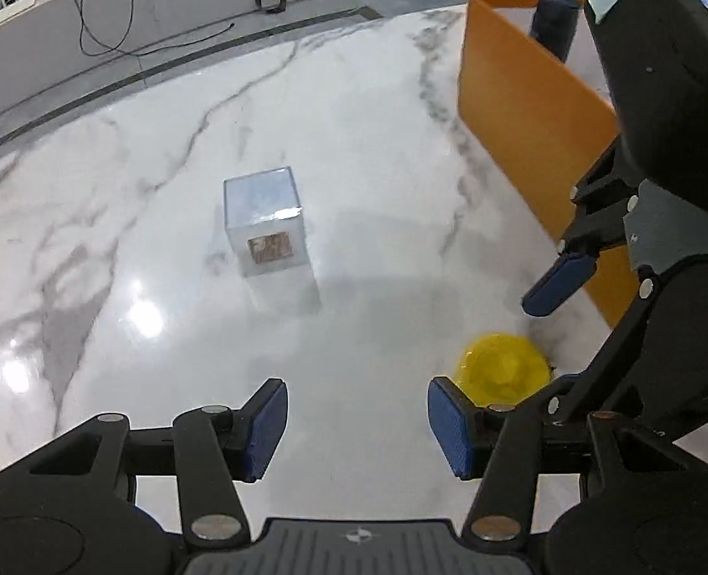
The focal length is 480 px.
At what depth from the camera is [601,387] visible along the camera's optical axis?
136 mm

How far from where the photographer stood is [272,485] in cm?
22.6

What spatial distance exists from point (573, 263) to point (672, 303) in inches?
4.01

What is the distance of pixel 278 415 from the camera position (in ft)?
0.411

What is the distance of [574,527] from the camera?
0.183 ft

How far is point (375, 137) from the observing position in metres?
0.372

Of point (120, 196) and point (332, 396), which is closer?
point (332, 396)

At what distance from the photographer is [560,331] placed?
0.266 metres

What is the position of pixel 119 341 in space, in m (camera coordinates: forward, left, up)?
(0.277, 0.150, -0.035)

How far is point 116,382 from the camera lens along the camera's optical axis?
0.854 feet

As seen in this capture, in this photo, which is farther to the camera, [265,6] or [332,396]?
[265,6]

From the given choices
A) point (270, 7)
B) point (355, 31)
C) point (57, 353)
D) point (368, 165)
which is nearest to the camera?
point (57, 353)

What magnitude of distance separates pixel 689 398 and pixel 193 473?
11.4 cm

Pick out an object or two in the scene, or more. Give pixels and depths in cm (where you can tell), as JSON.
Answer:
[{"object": "dark cylinder", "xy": [554, 20], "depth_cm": 25.4}, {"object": "clear plastic cube", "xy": [265, 228]}, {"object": "orange bin", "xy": [528, 105], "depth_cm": 28.6}]

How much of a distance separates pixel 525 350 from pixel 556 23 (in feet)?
0.688

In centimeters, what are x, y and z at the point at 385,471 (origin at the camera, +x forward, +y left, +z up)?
(22.8, -1.6, -9.3)

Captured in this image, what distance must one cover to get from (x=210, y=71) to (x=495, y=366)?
0.413 metres

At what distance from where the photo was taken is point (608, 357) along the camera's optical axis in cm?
13.2
